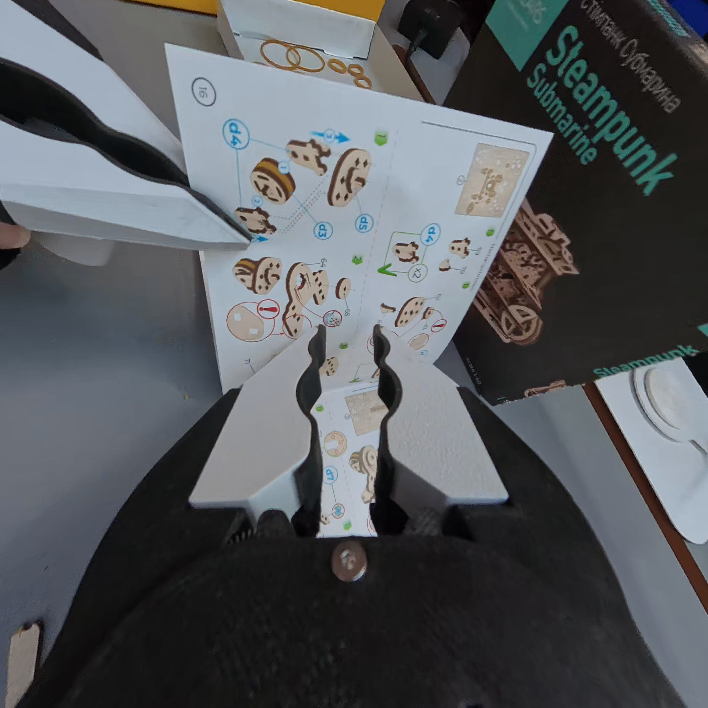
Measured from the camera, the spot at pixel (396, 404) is 90 mm away.
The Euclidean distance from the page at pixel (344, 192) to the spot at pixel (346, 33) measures 357 mm.
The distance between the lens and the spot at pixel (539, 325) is 178 mm.
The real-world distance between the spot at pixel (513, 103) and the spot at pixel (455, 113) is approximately 81 mm.
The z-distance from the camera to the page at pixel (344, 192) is 116 mm.
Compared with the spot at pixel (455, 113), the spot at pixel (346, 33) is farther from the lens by 214 mm.
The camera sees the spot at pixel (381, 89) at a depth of 341 mm.
